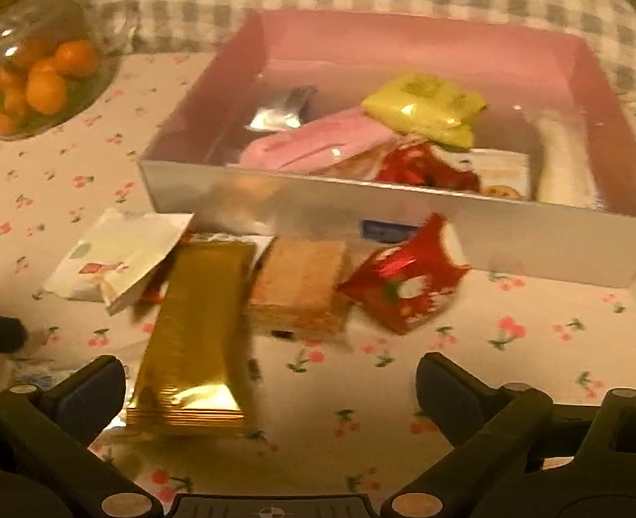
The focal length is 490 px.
Query: Looking from the camera, how much further away is the white packet located at (116,261) than the red wrapper located at (405,288)? (in centimetres) Roughly is fine.
Result: 4cm.
Query: Distance from camera to the point located at (301,290): does it exceed 9cm? Write 1 for yes and 0 for no.
Result: 1
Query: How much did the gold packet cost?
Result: The photo can't tell me that.
Query: Is the spot at (449,325) nearer than 30cm to the camera or not? Write 1 for yes and 0 for no.
Result: 1
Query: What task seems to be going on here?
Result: The gripper seems to be moving small wrapped packets into or out of the open box.
Query: What's the camera depth reading for the gold bar located at (199,335)? (in centimetres) Roughly is fine.
Result: 18cm.
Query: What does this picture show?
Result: A gripper is over a table with a cherry-patterned cloth, where several wrapped packets lie in front of an open pink and silver box holding more packets, with a clear container of orange fruit-like items nearby.
